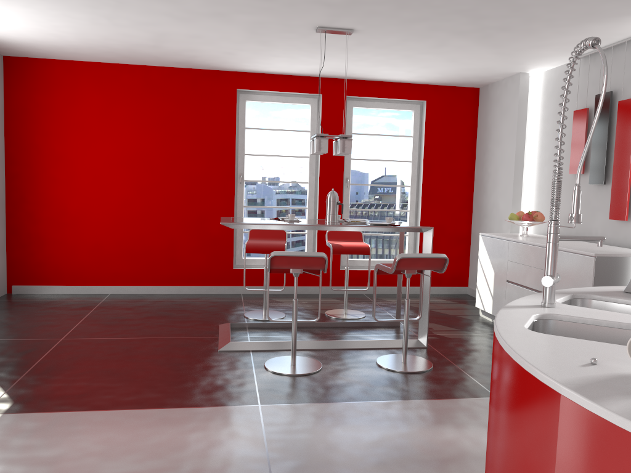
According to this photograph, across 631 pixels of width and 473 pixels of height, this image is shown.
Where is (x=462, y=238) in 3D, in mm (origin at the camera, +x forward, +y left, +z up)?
(6944, -1868, -27)

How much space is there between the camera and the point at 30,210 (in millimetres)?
6076

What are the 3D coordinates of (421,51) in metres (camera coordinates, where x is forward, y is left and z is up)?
(5.14, -0.99, 1.74)

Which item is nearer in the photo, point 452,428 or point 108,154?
point 452,428

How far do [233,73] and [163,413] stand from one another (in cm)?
433

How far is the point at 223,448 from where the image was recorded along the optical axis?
2.67 meters

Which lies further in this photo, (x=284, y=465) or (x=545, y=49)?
(x=545, y=49)

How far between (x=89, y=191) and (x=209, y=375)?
3.39m

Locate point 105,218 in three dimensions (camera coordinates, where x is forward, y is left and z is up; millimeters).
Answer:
(6212, 2392, 200)

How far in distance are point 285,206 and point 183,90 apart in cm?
177

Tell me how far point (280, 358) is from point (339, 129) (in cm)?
337

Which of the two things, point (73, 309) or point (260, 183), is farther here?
point (260, 183)

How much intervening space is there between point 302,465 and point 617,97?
4114mm

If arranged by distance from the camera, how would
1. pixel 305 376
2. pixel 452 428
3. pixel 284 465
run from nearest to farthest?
pixel 284 465, pixel 452 428, pixel 305 376

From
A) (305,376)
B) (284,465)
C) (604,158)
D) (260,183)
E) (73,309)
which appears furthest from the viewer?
(260,183)

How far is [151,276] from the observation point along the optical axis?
6355mm

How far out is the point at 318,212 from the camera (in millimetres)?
6611

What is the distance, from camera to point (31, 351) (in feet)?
13.4

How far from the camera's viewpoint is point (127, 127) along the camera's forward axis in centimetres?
617

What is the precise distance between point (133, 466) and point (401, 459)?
4.08ft

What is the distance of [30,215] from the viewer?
608 centimetres

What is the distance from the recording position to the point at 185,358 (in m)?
4.04

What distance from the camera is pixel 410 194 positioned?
689cm
